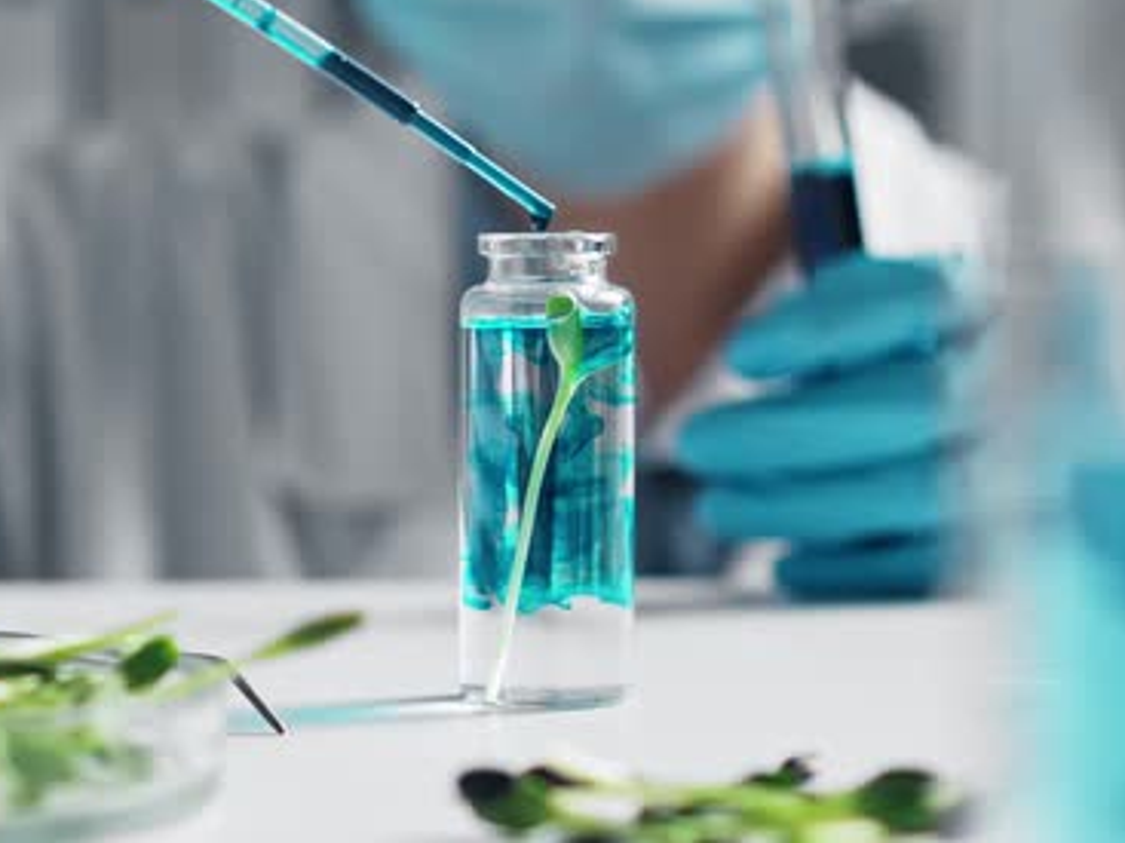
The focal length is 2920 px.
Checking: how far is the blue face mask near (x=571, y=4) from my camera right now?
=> 85 cm.
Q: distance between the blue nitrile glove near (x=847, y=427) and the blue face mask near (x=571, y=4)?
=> 21 cm.
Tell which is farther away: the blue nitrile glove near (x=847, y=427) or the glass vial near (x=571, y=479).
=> The blue nitrile glove.
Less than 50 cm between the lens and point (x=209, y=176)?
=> Nope.
